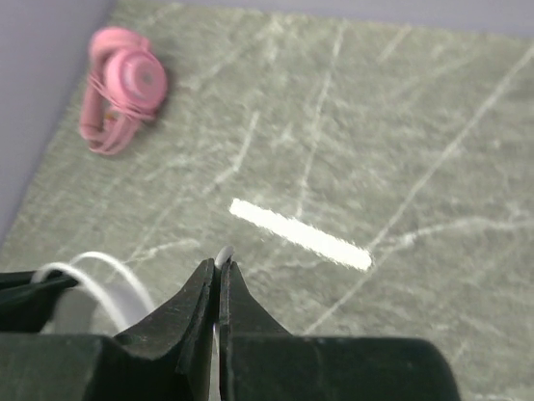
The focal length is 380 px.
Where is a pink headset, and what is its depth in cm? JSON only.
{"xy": [125, 75], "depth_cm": 61.4}
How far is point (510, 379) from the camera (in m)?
0.38
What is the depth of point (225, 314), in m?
0.09
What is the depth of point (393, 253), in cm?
45.4
